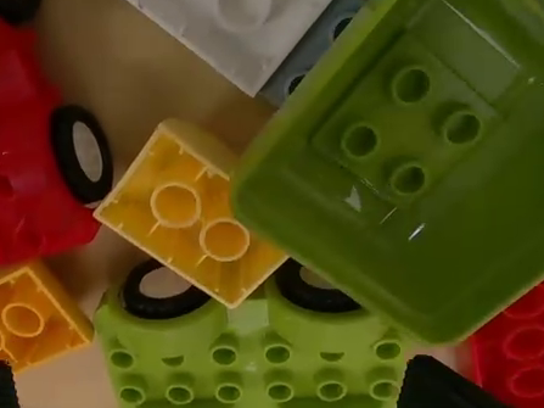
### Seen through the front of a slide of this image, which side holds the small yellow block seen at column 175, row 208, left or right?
left

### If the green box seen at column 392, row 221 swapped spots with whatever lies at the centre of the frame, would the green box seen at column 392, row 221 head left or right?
left

